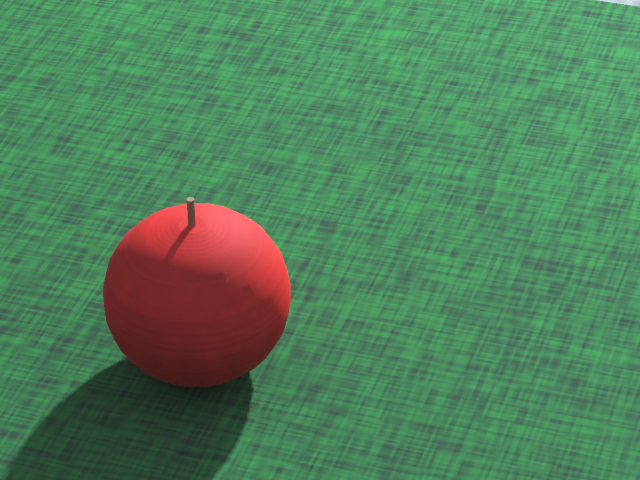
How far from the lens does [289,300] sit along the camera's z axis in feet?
2.565

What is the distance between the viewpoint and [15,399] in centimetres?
78.7

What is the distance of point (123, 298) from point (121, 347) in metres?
0.021

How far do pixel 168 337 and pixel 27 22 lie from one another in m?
0.267

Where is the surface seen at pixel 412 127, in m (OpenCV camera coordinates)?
(0.036, -0.043, 0.913)

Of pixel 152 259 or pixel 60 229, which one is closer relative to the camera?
pixel 152 259

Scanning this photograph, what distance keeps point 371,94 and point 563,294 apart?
0.146 metres

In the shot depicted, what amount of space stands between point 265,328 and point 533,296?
109mm

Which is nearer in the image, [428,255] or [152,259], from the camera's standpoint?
[152,259]

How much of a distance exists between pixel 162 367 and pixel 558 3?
11.79 inches

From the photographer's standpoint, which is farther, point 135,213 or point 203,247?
point 135,213

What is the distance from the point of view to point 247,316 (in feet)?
2.491

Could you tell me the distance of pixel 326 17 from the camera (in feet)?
3.218

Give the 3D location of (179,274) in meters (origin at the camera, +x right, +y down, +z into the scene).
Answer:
(-0.045, 0.011, 0.755)

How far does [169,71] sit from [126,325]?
209 mm

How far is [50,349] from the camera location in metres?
0.808

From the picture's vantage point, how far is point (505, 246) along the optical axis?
33.44 inches

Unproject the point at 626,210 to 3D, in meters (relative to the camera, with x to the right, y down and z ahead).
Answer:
(0.112, -0.011, 0.865)

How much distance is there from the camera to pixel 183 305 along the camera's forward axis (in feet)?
2.472

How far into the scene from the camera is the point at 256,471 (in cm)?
75.5

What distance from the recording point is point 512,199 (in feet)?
2.863
